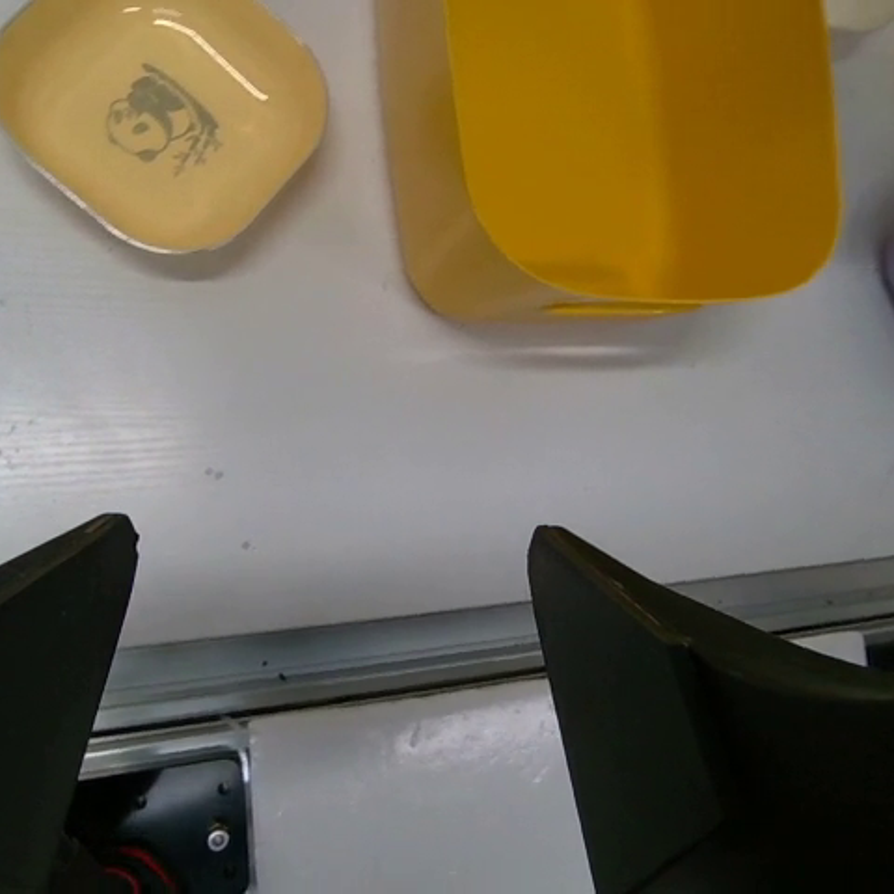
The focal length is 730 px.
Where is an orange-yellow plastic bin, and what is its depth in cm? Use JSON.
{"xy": [604, 157], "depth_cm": 45.7}
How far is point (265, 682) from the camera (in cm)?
38.6
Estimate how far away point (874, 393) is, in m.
0.508
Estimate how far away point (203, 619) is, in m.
0.371
